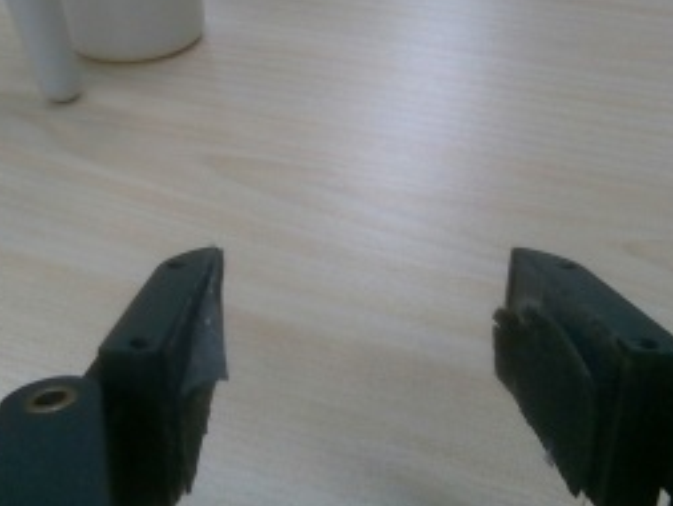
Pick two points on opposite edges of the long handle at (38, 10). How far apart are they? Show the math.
Actual size ≈ 1.8 cm
Edge pixels: (14, 20), (59, 3)
Size in pixels = sqrt((59 - 14)^2 + (20 - 3)^2) = 48 px
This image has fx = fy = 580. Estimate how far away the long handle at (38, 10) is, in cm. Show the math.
Distance from the camera = focal length * actual size / size in pixels = 580 * 1.8 / 48 = 21.8 cm
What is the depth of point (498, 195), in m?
0.199
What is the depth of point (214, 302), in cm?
9.4
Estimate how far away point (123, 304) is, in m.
0.164
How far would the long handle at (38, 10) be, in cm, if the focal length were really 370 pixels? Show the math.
Distance from the camera = focal length * actual size / size in pixels = 370 * 1.8 / 48 = 13.9 cm
